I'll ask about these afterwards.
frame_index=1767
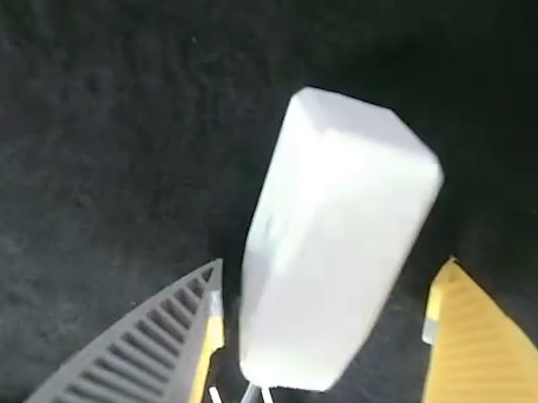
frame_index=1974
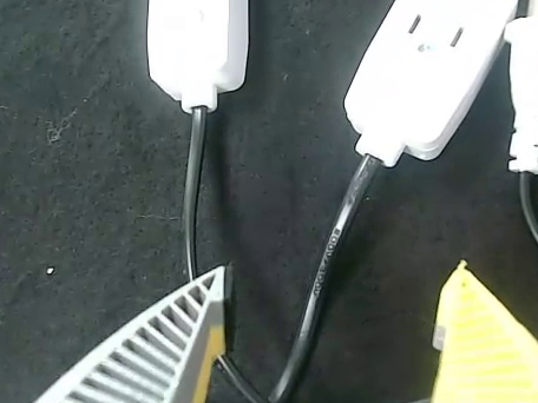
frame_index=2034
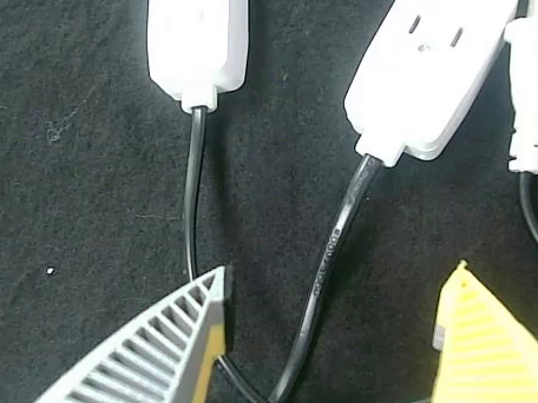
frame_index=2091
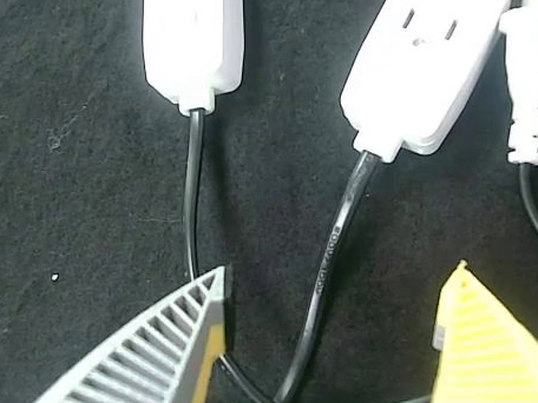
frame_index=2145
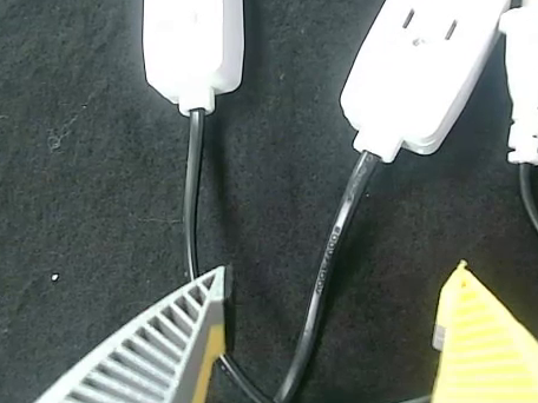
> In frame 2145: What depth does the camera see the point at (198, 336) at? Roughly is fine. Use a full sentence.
Looking through the camera, the point at (198, 336) is about 10 centimetres away.
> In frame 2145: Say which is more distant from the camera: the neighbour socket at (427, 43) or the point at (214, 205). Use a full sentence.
Of the neighbour socket at (427, 43) and the point at (214, 205), the camera is farther from the point at (214, 205).
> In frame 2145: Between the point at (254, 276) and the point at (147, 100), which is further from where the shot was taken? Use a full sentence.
Checking the point at (147, 100) against the point at (254, 276), the farther from the camera turns out to be the point at (147, 100).
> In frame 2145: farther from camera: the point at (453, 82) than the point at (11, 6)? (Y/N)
N.
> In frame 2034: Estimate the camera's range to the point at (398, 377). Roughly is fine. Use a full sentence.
From where the picture was taken, the point at (398, 377) is about 14 centimetres away.
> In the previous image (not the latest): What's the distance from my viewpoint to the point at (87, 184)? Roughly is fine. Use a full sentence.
From the look of it, the point at (87, 184) is 19 centimetres from the camera.
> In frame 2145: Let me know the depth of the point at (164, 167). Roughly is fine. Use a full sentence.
The picture puts the point at (164, 167) at a depth of 18 centimetres.
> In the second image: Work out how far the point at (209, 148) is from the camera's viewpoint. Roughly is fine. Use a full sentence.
The distance from the camera to the point at (209, 148) comes out to 18 centimetres.
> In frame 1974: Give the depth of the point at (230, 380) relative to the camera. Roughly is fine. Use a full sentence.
From the look of it, the point at (230, 380) is 14 centimetres from the camera.
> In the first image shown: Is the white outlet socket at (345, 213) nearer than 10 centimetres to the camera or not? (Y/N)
Y.
